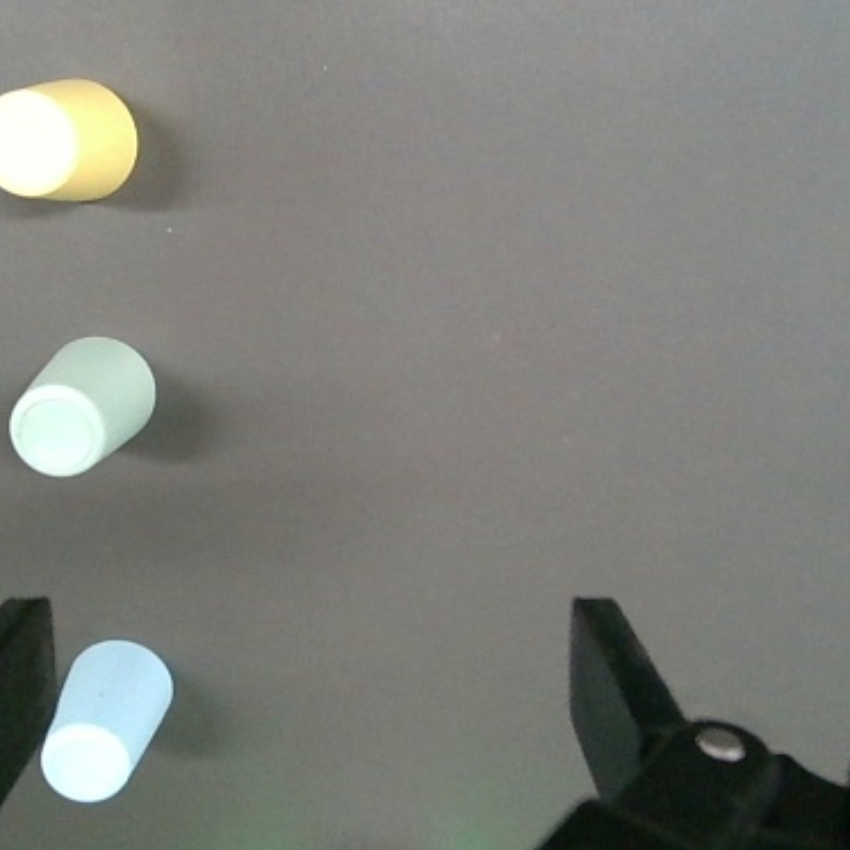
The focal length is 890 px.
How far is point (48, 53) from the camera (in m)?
0.545
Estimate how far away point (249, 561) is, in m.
0.617
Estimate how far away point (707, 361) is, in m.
0.583
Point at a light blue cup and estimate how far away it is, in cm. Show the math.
Position in the image: (108, 721)
Opposite edges: (65, 795), (140, 646)
Size in the image = sqrt((140 - 65)^2 + (795 - 646)^2) = 167 px
Actual size ≈ 10.4 cm
Depth = focal length * actual size / size in the image = 890 * 10.4 / 167 = 55.4 cm
